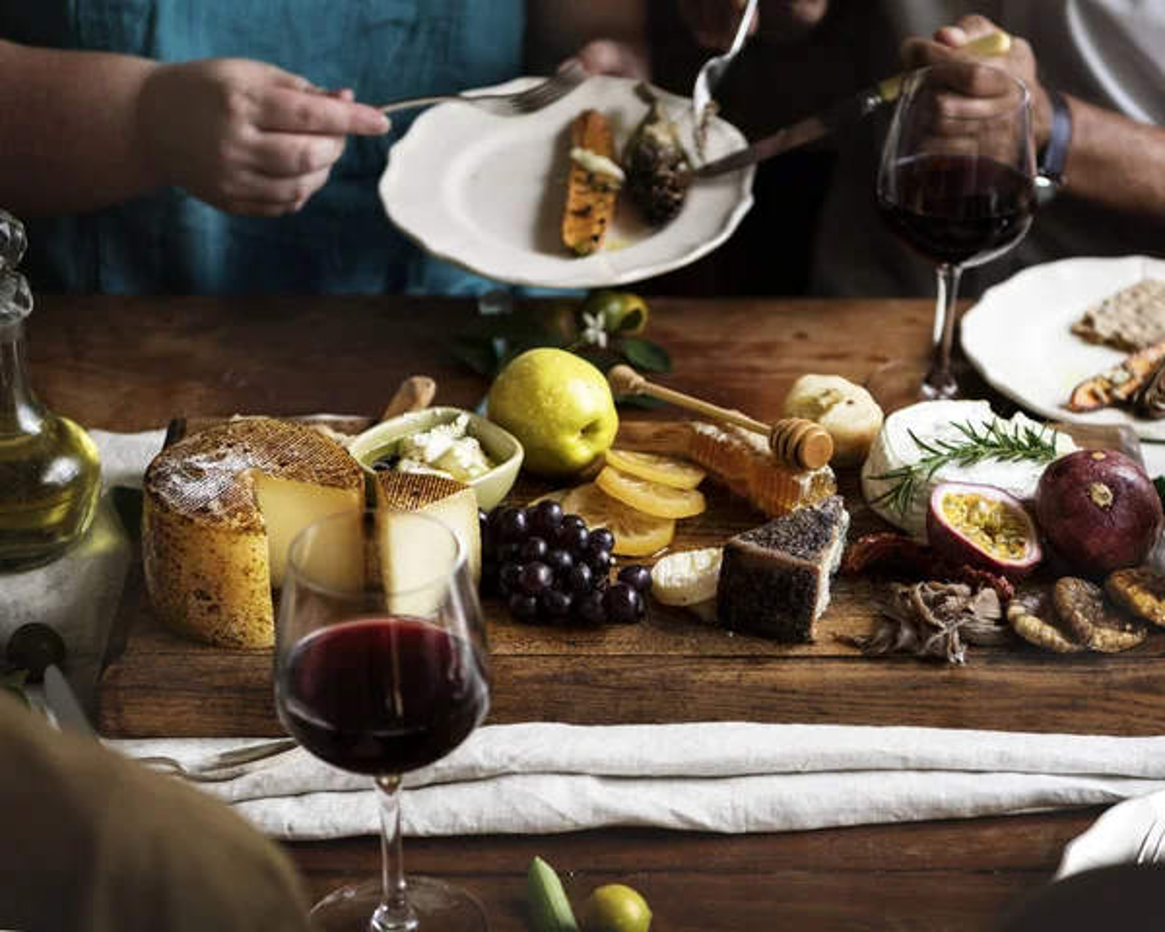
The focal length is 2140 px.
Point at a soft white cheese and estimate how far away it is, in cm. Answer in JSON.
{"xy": [944, 430], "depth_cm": 126.0}
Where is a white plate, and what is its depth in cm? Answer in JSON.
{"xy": [525, 191], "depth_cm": 153.0}
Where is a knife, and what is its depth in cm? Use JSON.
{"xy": [839, 113], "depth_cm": 143.1}
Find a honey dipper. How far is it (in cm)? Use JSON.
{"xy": [779, 433], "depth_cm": 123.3}
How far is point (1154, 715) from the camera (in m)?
1.13
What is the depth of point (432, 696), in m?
0.91
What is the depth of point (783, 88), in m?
1.92
